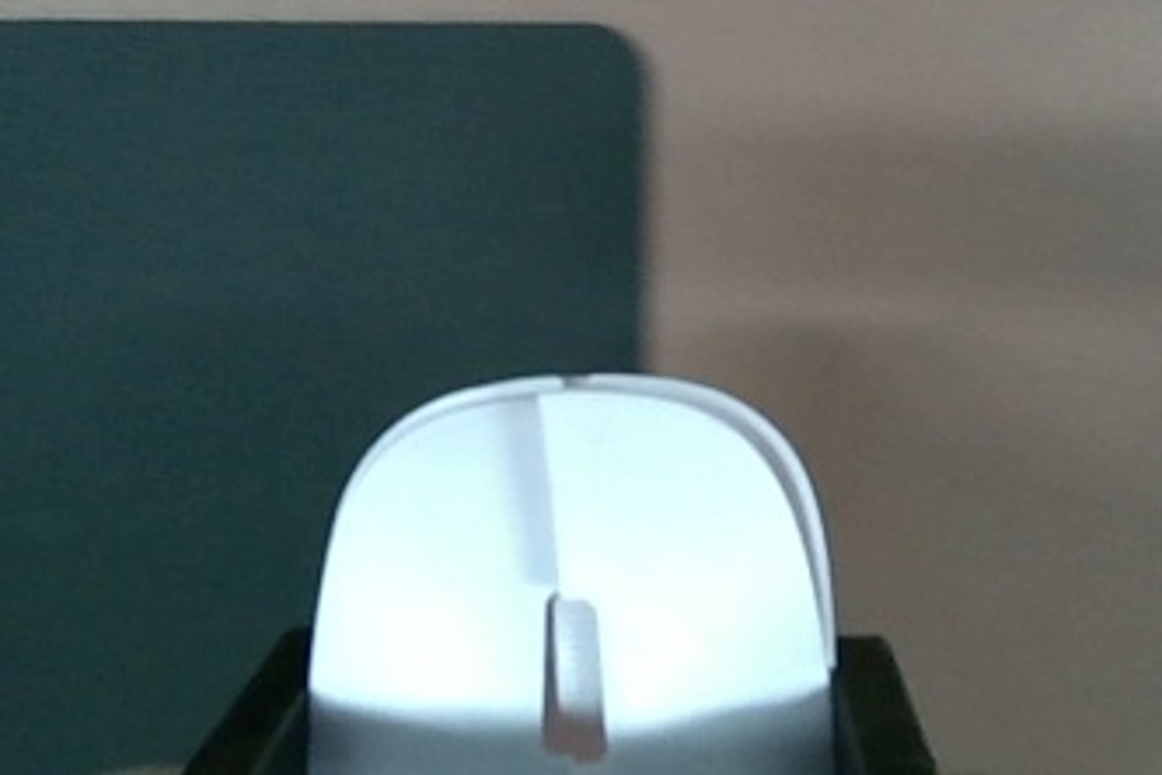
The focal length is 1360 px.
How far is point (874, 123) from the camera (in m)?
0.246
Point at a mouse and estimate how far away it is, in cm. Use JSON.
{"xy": [574, 605], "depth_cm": 13.1}
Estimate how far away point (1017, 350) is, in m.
0.250
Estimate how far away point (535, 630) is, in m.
0.130
